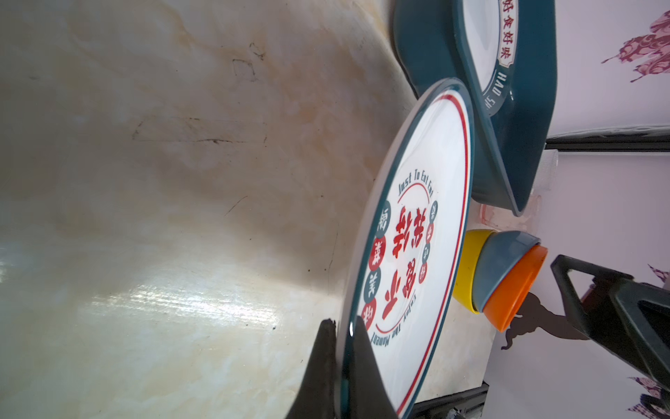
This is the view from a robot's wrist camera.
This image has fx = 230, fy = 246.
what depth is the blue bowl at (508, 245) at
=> Depth: 28.0 centimeters.
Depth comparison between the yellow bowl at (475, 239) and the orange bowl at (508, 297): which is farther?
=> The yellow bowl is the more distant one.
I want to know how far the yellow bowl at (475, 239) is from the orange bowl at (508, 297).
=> Best guess: 7.3 centimeters.
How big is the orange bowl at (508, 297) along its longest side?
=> My estimate is 10.4 centimeters.
